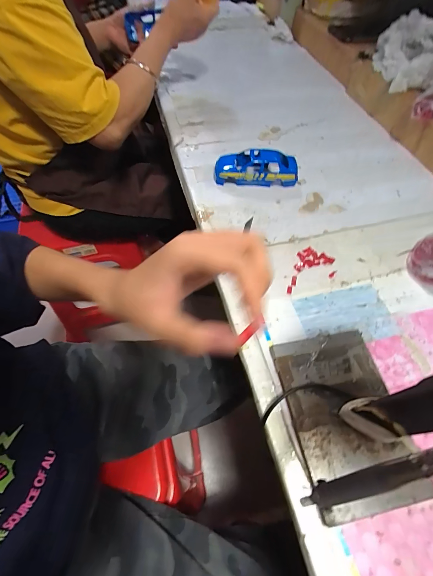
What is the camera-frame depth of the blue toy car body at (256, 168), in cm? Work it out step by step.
Opposite edges: (214, 168), (298, 168)
True span across the view: about 13.3 cm
Apparent span = 298 - 214 = 84 px
Focal length: about 270 px
Depth = focal length * true span / apparent span = 270 * 13.3 / 84 = 42.8 cm
